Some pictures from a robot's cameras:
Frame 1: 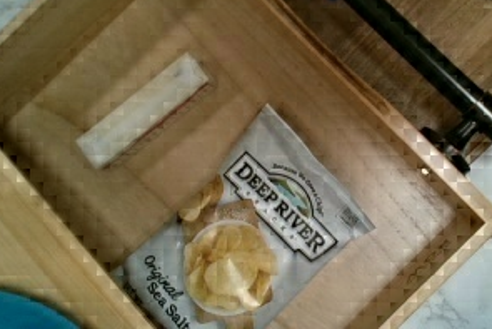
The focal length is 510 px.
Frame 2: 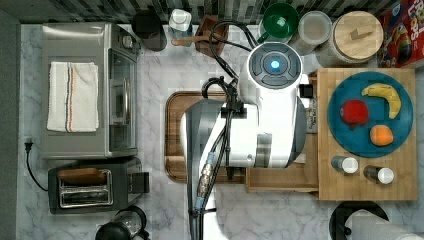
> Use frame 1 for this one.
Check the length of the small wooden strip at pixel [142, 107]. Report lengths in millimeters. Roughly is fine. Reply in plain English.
Probably 115 millimetres.
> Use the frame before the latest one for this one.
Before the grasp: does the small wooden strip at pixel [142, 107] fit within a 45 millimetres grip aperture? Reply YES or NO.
YES
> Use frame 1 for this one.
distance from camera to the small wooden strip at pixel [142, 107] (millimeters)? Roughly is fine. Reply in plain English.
The camera is 412 millimetres from the small wooden strip at pixel [142, 107].
